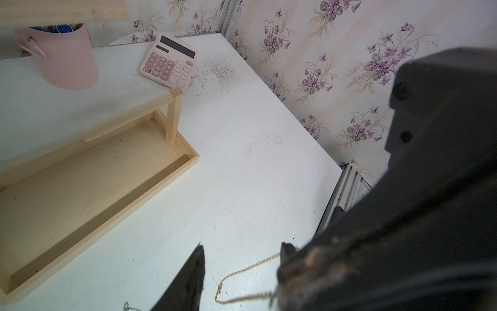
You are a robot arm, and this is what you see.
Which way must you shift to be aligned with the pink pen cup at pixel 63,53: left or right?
Hmm, left.
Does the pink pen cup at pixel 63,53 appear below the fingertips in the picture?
No.
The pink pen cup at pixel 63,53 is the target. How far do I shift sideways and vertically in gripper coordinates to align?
You'd move 0.319 m to the left and 0.097 m up.
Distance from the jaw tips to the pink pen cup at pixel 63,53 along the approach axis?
0.284 m ahead.
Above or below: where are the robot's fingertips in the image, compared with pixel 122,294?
The robot's fingertips appear above pixel 122,294 in the image.
